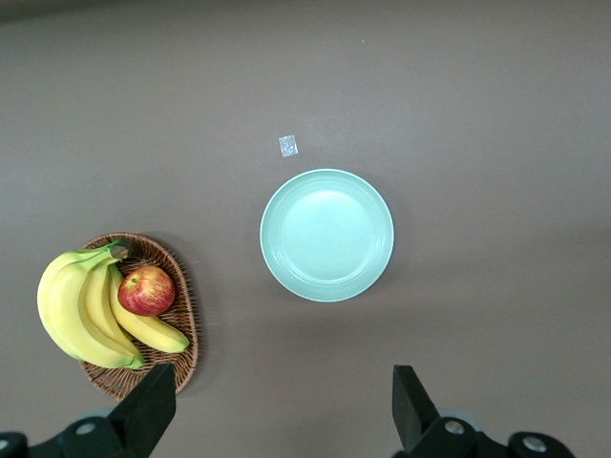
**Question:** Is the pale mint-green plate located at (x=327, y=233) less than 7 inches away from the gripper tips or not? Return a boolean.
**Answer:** false

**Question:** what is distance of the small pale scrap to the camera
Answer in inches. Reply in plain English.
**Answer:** Maybe 22.1 inches.

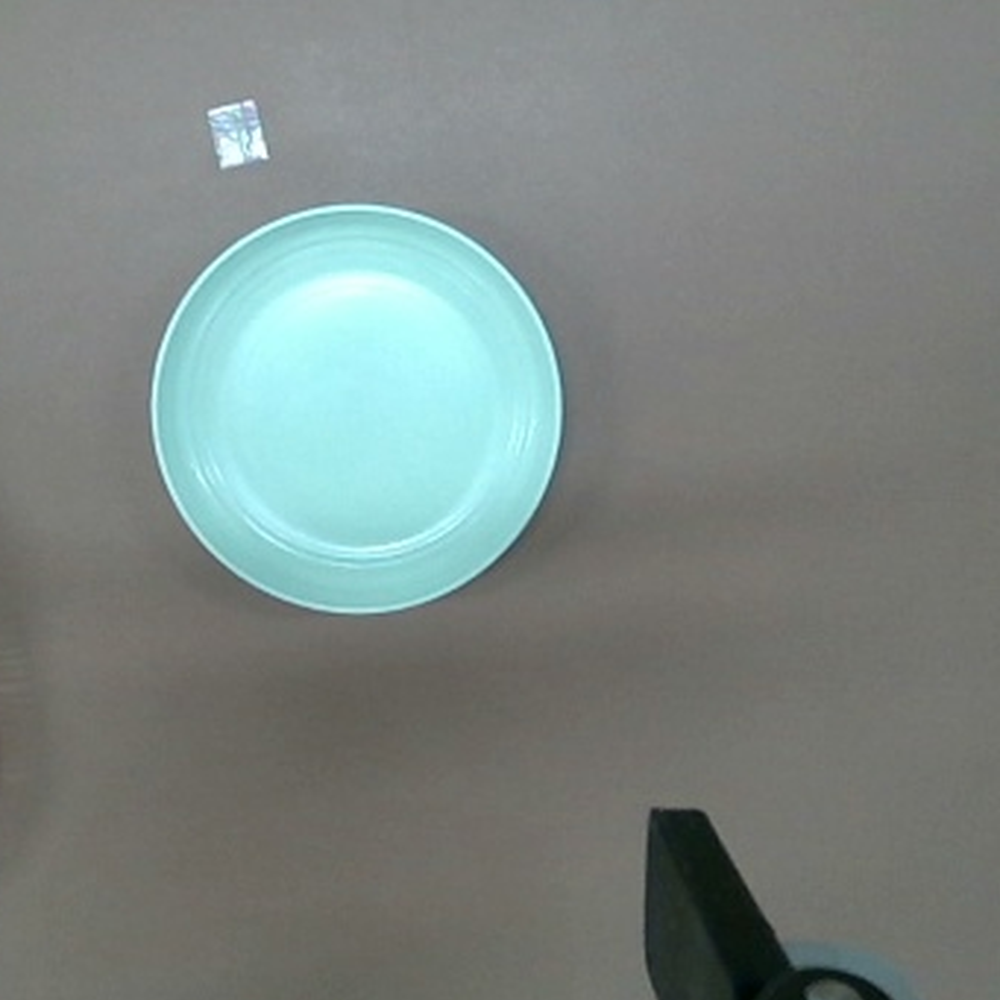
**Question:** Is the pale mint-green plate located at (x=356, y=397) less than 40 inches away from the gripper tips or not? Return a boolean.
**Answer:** true

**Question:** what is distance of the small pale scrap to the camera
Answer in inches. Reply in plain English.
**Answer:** Maybe 22.1 inches.

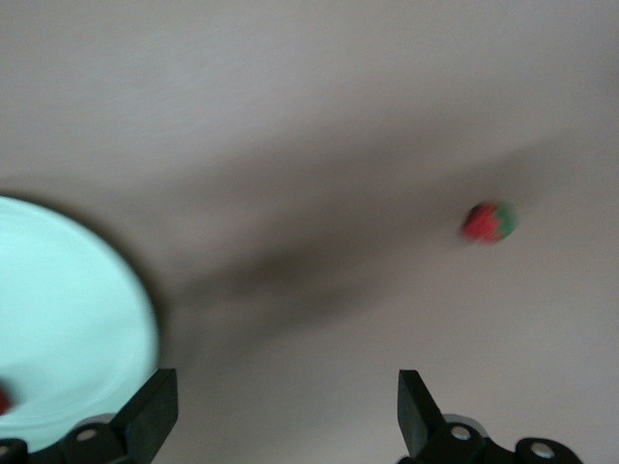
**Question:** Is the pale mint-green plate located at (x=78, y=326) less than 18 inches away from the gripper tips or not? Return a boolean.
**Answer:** true

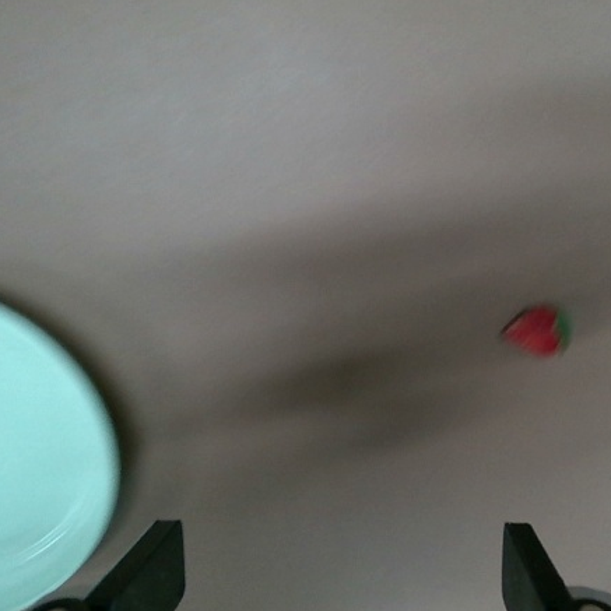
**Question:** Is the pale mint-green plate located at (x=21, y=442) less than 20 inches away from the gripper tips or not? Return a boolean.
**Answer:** true

